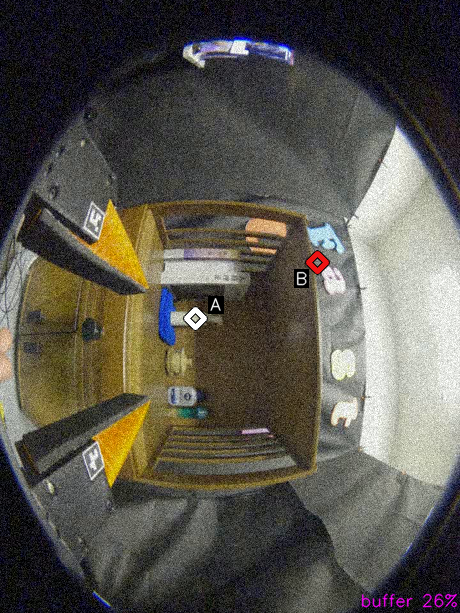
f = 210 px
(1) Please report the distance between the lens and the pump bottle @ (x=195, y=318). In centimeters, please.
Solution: About 62.8 centimeters
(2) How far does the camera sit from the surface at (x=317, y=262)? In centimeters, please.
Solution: About 132.9 centimeters
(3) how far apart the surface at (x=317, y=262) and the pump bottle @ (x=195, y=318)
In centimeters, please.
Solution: About 114.8 centimeters
